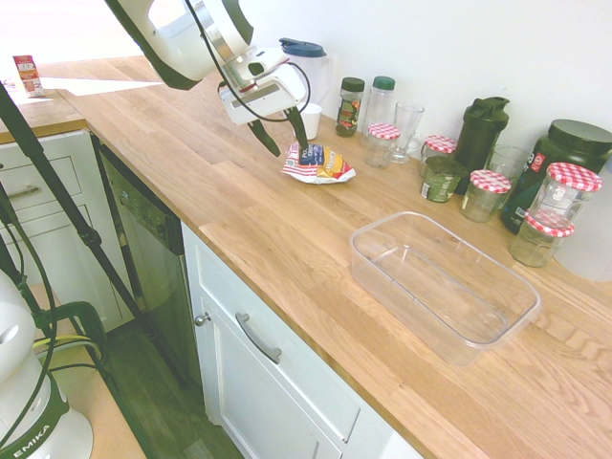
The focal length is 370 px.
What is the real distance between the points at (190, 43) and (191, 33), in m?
0.014
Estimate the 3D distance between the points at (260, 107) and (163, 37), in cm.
22.8
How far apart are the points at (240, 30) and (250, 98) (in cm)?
17.8
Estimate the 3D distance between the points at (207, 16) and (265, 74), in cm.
14.4
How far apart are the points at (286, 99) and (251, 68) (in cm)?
8.4
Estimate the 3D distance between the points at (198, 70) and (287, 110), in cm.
19.2
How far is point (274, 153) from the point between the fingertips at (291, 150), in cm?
4.1
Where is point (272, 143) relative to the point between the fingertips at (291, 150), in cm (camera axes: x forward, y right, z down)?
1.1, -4.4, -1.8
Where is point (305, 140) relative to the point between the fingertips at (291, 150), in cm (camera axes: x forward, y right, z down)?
-3.8, 3.2, -1.4
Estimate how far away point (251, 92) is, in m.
0.751
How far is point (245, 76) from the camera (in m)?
0.702
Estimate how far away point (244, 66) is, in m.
0.690
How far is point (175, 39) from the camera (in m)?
0.587
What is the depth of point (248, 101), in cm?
77.0
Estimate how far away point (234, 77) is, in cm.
71.0
